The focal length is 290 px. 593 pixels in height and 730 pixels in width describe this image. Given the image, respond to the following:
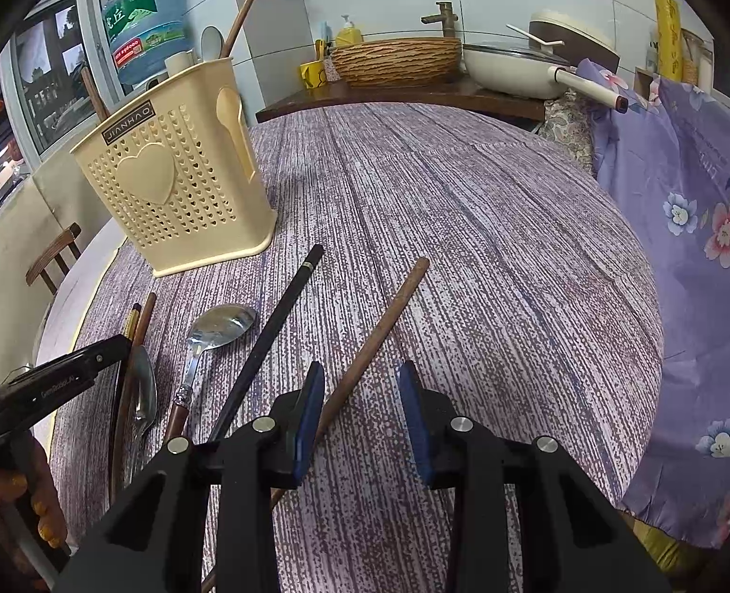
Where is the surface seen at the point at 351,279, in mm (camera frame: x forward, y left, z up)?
(192, 9, 11)

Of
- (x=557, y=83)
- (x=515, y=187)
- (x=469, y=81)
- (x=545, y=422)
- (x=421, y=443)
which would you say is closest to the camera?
(x=421, y=443)

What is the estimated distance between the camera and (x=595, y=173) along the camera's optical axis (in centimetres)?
46.5

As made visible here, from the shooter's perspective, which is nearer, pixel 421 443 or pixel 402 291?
pixel 421 443

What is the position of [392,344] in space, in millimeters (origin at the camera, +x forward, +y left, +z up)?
(156, -15, -26)

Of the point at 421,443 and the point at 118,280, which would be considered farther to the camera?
the point at 118,280

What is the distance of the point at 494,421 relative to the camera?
0.119 m

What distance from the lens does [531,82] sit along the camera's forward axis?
0.434 metres

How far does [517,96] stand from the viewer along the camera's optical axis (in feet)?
1.635

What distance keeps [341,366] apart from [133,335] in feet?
0.610

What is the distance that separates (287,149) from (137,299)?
29.4cm

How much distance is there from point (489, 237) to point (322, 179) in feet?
0.607

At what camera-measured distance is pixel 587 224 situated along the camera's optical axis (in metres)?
0.199

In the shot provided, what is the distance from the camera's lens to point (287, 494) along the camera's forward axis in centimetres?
10.9

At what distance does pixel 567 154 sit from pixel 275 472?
43.9 centimetres

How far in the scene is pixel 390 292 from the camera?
18.0 centimetres

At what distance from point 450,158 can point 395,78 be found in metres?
0.495

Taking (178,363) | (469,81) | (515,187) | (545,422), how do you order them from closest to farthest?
(545,422)
(178,363)
(515,187)
(469,81)

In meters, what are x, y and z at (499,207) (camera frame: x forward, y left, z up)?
(0.221, -0.114, 0.075)

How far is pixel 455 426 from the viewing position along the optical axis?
73 mm

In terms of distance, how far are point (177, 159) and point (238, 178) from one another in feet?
0.157

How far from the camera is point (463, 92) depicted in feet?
1.770

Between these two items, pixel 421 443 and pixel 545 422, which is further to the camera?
pixel 545 422
